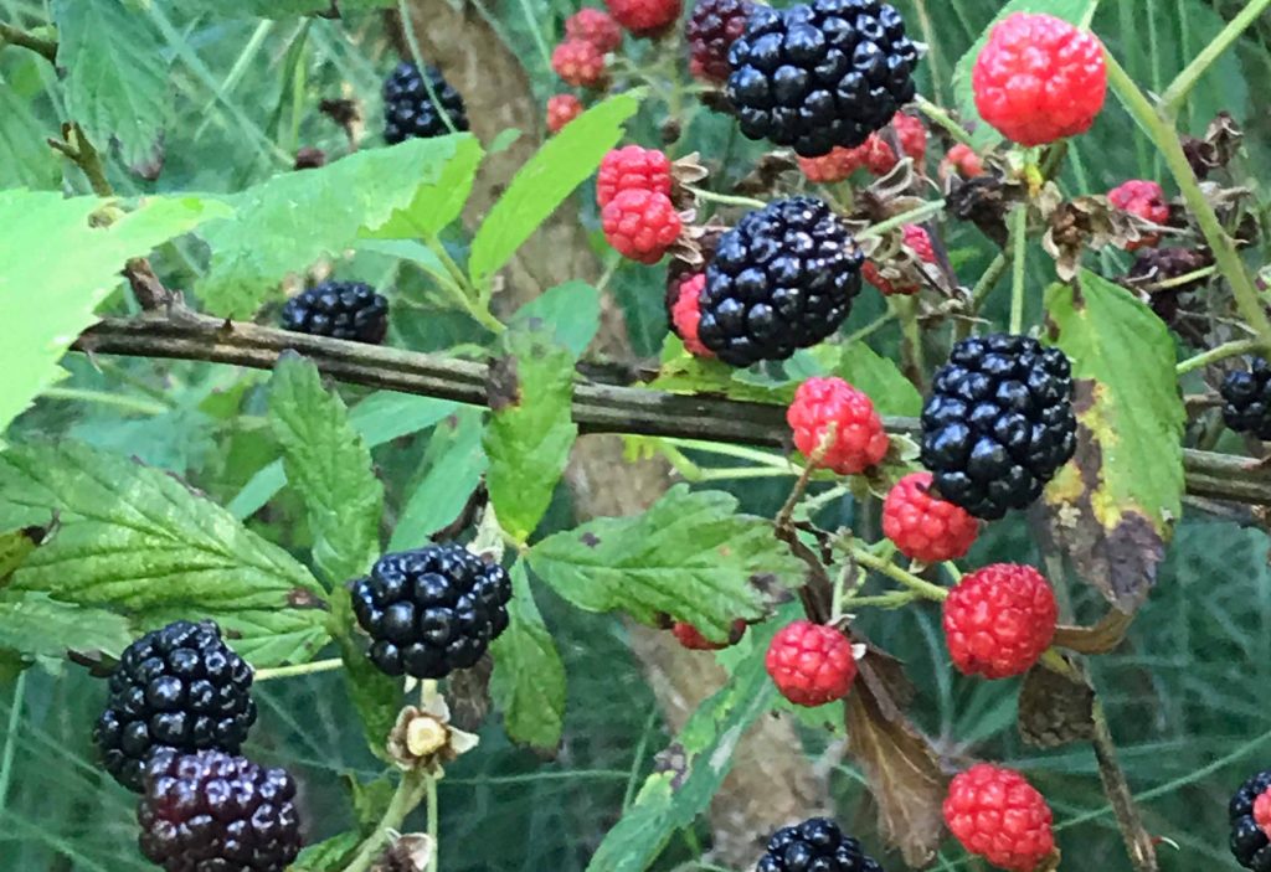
Straight-line distance, the blackberry at pixel [998, 423] to the red berry on stem at pixel [1039, 78]? Give it in inches.
Answer: approx. 1.5 inches
Straight-line distance, the green leaf at pixel [1118, 438] to the green stem at pixel [1018, 266]? Give it in inches.
Answer: approx. 0.9 inches
Straight-line distance, the surface at [993, 432] to the surface at [1073, 6]? Give it in inches.
Answer: approx. 2.0 inches
Straight-line distance, the surface at [551, 558] to the surface at [992, 80]? Give it in inches.
Answer: approx. 3.3 inches
What's the z-distance of the blackberry at pixel [998, 423] from the camera? Give it in inches.
Answer: approx. 8.6 inches
